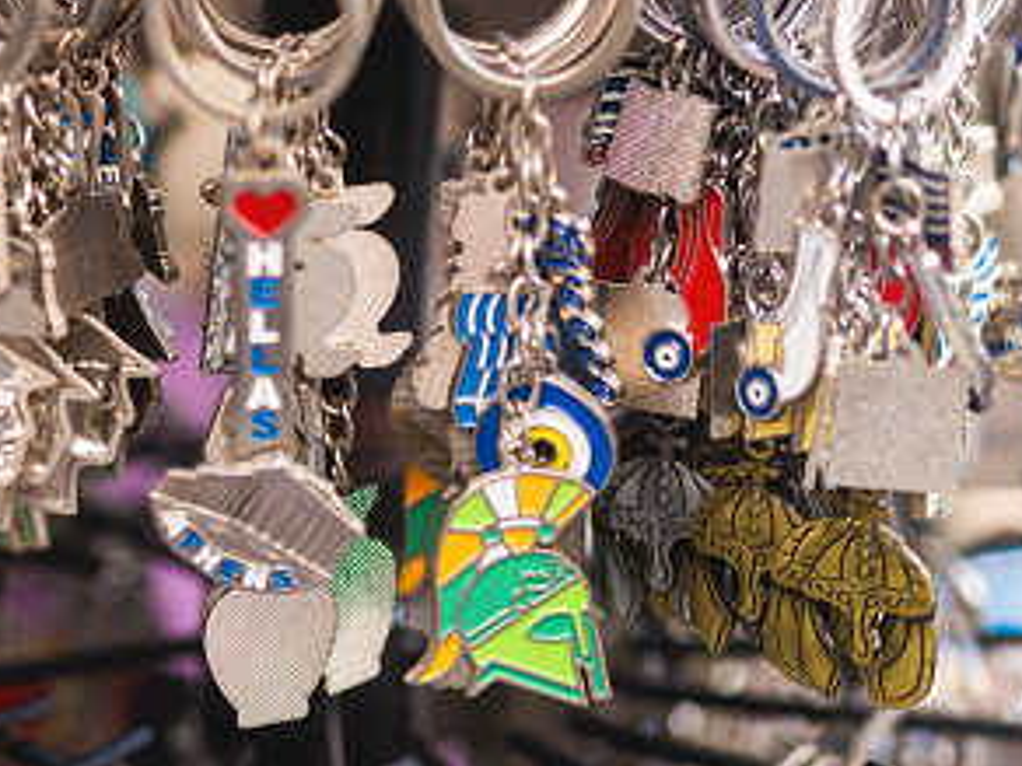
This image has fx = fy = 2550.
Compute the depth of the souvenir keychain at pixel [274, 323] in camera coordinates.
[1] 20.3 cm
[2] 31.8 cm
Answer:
2
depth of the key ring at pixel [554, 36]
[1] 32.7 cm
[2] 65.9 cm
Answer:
1
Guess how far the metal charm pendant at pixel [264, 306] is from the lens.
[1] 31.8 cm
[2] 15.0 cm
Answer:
1
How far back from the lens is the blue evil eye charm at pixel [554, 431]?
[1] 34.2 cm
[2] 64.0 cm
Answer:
1
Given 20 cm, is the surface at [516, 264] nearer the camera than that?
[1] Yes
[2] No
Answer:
2
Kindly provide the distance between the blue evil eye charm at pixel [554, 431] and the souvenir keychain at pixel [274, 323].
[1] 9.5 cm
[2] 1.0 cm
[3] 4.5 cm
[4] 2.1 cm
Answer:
3
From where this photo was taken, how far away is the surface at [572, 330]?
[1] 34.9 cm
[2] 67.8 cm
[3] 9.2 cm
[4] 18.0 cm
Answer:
1
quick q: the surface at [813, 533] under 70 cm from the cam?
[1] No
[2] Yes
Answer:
2
